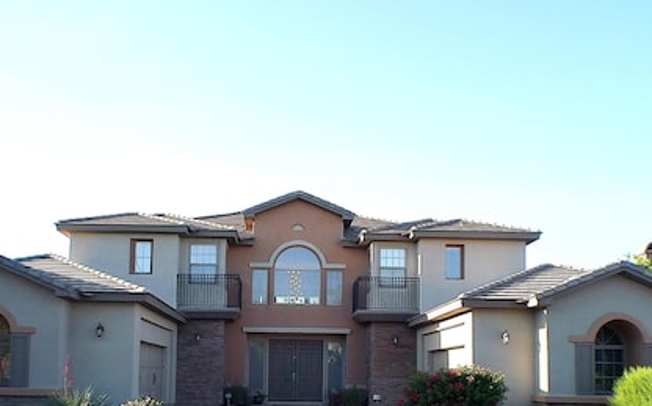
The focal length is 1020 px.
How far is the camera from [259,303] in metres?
35.9

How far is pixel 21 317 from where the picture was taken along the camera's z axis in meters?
24.3

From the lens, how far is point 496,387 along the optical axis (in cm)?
2398

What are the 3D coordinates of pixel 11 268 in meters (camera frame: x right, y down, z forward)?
(-7.44, 1.56, 24.13)

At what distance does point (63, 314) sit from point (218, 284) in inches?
401

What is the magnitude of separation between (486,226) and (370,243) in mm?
3976

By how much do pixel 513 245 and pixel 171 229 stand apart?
37.2ft

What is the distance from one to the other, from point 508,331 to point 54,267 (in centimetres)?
1185

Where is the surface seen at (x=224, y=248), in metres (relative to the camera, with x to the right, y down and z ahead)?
(-3.45, 1.55, 34.99)

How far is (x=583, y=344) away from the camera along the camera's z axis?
24928 millimetres

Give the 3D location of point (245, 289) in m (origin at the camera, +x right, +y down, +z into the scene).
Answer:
(-2.83, 3.02, 35.95)

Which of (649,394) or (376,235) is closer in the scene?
(649,394)

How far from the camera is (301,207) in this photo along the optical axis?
119 ft

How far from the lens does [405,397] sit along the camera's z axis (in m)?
25.2

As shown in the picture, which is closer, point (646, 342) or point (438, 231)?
point (646, 342)

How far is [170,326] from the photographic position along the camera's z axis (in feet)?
107

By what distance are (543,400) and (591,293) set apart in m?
2.83

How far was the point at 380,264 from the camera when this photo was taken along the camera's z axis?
35259 mm

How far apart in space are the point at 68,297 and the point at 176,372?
10.4 m

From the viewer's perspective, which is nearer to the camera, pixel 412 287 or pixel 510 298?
pixel 510 298

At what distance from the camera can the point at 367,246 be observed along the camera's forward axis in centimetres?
3595
